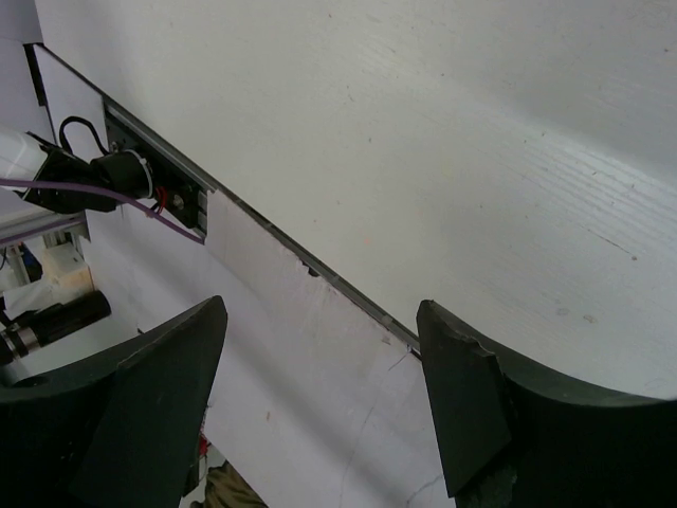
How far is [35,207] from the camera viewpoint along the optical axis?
773 mm

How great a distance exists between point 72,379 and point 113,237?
788mm

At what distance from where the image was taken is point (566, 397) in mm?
64

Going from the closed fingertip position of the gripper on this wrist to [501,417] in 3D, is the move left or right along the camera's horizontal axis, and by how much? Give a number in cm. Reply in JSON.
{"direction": "right", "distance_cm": 3.6}

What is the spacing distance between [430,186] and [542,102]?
0.089 m

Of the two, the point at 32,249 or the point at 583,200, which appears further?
the point at 32,249

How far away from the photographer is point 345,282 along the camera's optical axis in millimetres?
393

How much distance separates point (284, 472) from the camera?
690 millimetres

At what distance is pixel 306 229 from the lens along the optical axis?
39.6 centimetres

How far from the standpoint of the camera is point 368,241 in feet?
1.153

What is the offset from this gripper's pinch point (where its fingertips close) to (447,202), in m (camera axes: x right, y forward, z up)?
(0.082, 0.139, 0.057)

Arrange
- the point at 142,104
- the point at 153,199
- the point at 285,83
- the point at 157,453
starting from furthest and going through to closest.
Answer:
the point at 153,199 → the point at 142,104 → the point at 285,83 → the point at 157,453

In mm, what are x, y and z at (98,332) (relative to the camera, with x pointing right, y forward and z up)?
(-588, 1006, -177)

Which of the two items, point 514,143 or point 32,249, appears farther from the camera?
point 32,249

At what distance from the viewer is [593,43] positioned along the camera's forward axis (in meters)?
0.202

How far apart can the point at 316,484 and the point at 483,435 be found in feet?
2.037

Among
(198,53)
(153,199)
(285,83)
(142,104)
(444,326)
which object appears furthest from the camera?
(153,199)

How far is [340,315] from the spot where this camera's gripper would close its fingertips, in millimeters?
266

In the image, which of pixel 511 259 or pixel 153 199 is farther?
pixel 153 199

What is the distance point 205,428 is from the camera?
0.872 m

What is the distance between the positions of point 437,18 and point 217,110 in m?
0.246

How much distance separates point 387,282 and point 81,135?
584mm

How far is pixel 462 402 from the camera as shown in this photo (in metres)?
0.098

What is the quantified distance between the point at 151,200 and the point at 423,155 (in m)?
0.446

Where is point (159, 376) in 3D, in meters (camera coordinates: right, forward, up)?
(-0.041, 0.093, -0.026)

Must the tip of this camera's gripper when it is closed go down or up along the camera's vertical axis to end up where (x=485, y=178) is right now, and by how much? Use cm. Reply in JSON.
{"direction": "up", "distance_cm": 6.9}

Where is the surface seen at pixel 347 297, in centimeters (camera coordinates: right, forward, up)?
(0.8, 39.3, -3.5)
